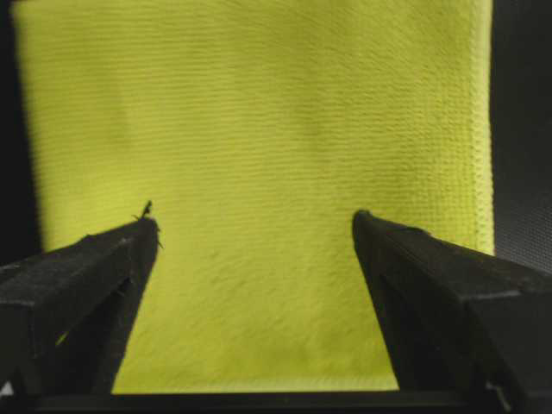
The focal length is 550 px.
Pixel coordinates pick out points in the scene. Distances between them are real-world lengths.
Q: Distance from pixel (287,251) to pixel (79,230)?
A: 7.2 centimeters
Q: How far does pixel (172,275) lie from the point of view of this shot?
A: 18.5 centimeters
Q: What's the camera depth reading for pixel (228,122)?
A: 17.5 centimeters
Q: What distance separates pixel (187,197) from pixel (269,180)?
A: 2.8 centimeters
